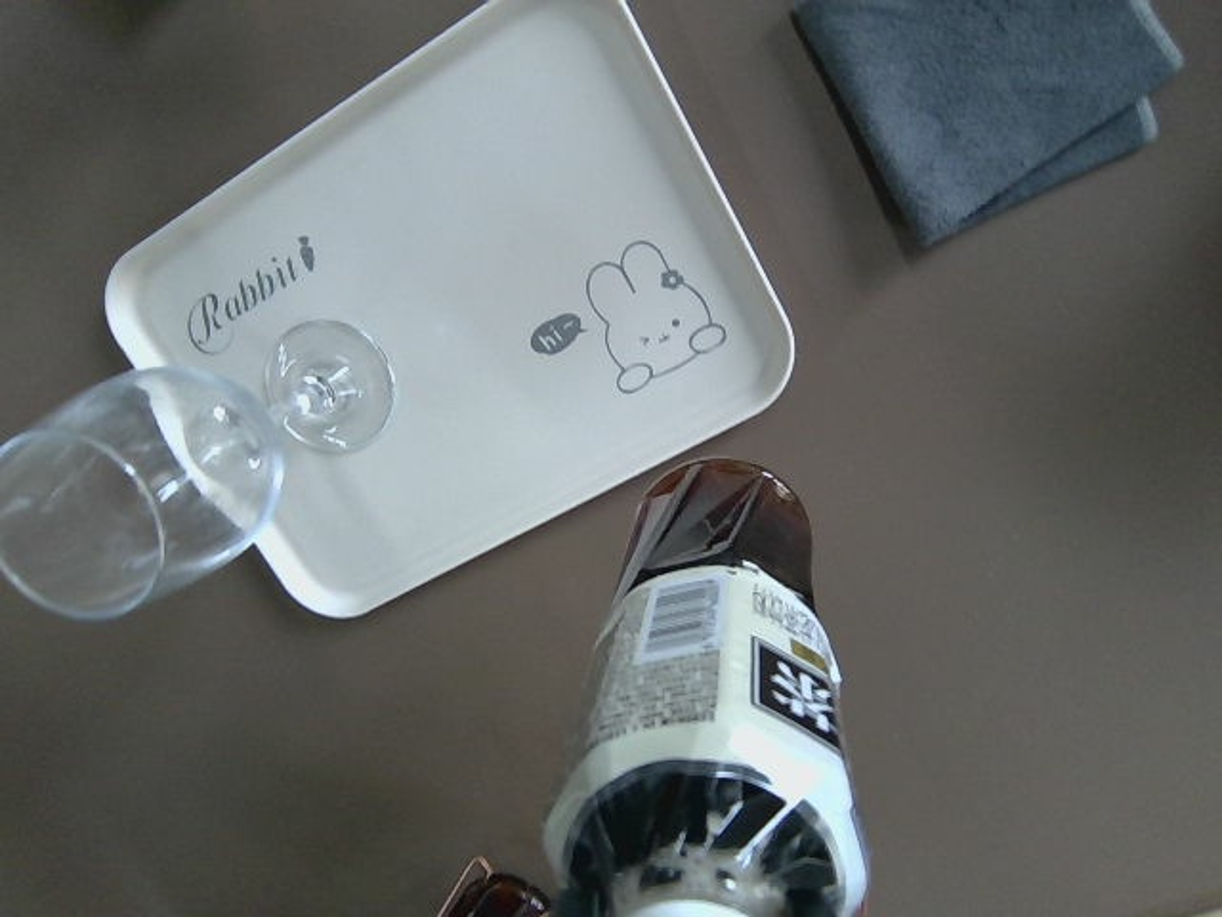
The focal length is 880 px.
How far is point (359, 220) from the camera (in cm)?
43.7
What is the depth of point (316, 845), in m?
0.559
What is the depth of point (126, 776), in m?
0.560
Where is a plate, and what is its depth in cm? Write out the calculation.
Location: (480, 230)
Edges: (337, 106), (548, 518)
Apparent size = √((548 − 337)² + (518 − 106)²) = 463 px
Real size ≈ 22.5 cm
Depth = focal length × real size / apparent size = 880 × 22.5 / 463 = 42.8 cm
